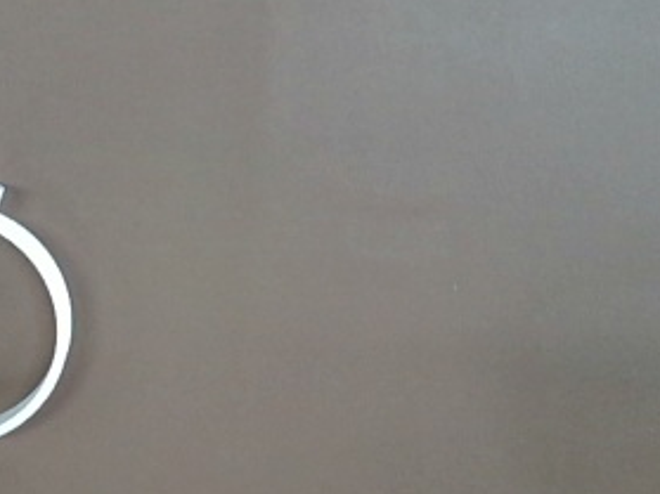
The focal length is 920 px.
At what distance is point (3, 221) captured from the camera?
564 mm

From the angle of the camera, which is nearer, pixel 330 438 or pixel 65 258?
pixel 65 258

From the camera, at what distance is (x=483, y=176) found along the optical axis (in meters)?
0.629

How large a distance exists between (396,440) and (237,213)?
0.635 feet

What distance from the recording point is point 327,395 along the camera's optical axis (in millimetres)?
636

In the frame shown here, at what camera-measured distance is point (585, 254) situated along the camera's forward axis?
0.651 metres

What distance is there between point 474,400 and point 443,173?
0.159 meters

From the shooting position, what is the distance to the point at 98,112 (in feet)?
1.883

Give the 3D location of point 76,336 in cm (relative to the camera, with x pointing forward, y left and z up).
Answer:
(59.6, 16.9, -6.0)

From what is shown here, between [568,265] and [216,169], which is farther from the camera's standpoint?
[568,265]

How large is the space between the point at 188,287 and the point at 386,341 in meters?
0.140

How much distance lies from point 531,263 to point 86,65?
32.3 centimetres

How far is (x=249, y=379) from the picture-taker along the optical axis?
0.624m

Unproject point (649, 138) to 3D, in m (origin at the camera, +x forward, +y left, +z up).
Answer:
(0.645, -0.207, 0.072)

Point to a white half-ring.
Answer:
[62,332]

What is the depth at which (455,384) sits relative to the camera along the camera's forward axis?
0.651 metres

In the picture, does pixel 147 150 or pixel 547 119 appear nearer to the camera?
pixel 147 150

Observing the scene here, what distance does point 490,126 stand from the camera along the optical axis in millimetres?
624
